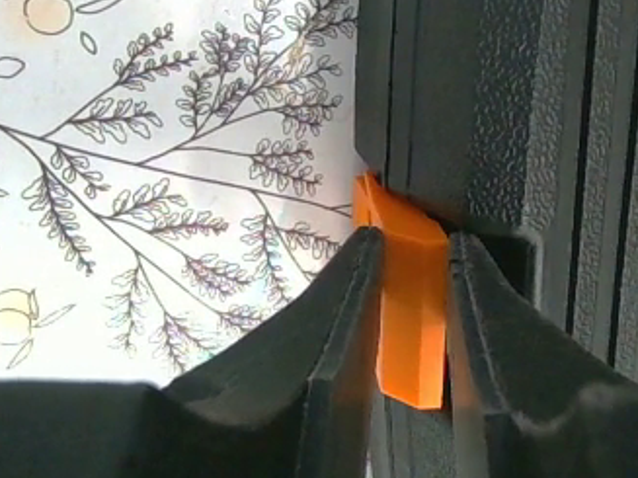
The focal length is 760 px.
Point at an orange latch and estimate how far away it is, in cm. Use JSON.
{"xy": [412, 281], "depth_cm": 13.9}
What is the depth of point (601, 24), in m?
0.132
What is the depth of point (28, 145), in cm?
15.7
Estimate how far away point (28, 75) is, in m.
0.154
